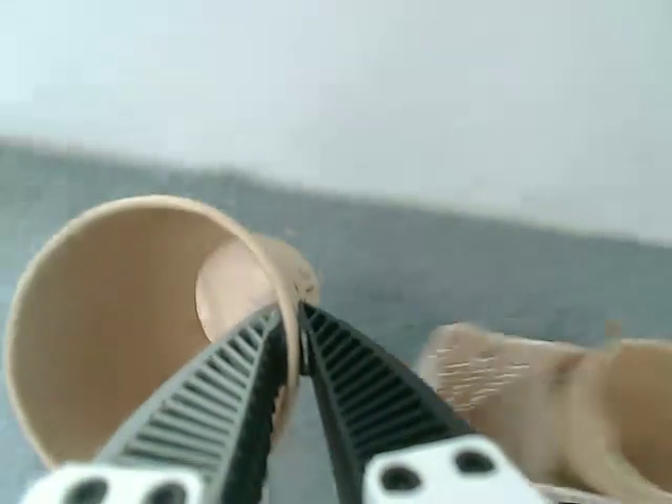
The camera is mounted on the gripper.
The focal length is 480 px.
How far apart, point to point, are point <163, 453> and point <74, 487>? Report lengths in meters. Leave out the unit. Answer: 0.014
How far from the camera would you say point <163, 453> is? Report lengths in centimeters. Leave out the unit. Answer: 8.2
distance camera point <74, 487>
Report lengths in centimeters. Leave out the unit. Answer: 7.2
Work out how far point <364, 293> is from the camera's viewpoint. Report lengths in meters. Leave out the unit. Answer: 0.457
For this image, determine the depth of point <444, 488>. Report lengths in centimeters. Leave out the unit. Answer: 7.1
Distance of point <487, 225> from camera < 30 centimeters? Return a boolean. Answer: False
